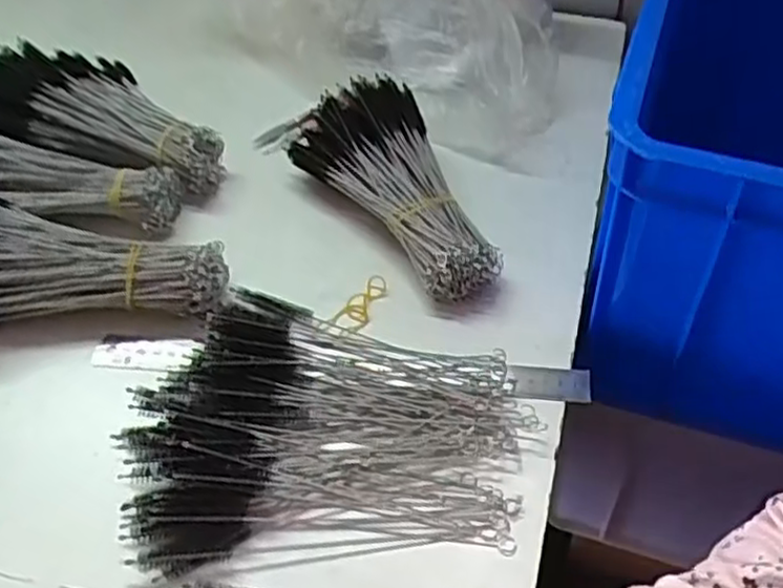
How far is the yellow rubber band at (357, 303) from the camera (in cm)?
54.7
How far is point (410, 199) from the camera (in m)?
0.56
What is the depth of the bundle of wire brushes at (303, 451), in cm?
46.9
